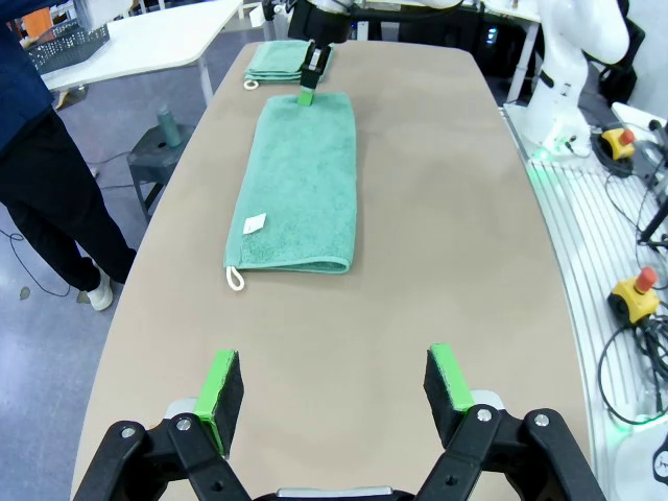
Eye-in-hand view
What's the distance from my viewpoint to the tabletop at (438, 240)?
Around 50.1 centimetres.

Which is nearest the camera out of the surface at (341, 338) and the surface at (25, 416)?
The surface at (341, 338).

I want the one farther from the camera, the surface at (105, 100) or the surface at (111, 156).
The surface at (105, 100).

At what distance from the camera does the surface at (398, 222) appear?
Around 51.9 centimetres.

